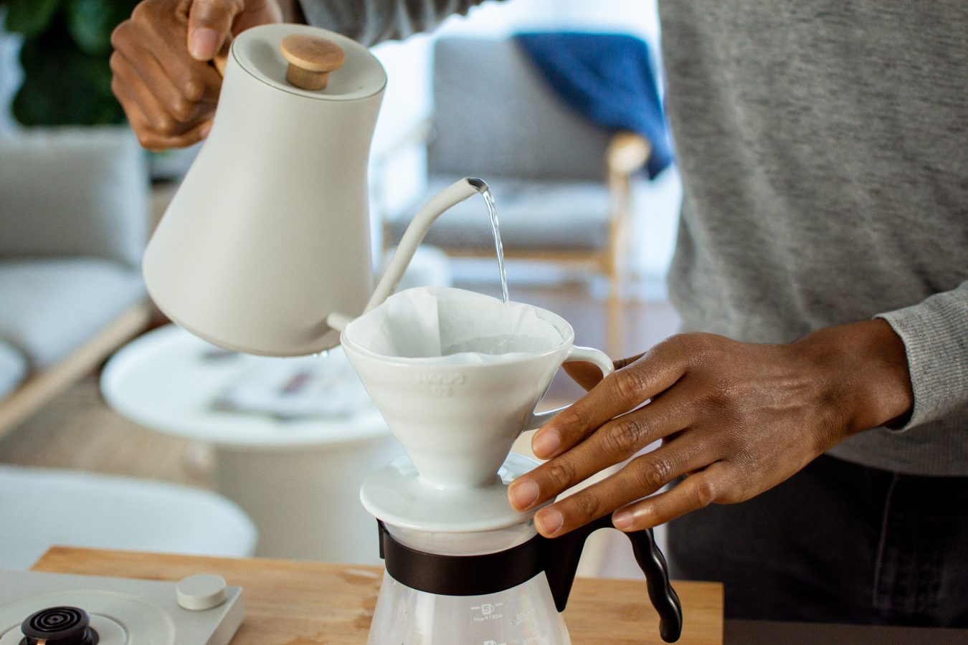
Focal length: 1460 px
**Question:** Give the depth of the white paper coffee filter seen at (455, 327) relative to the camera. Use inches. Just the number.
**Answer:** 30.3

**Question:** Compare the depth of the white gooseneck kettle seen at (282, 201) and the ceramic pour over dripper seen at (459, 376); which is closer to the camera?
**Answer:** ceramic pour over dripper

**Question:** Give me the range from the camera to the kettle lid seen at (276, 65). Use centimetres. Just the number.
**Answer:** 81.2

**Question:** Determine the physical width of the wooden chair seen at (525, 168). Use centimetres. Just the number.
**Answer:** 71.3

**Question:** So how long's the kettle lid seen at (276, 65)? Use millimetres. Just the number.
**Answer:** 88

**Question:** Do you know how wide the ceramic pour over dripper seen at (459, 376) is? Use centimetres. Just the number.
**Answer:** 12.8

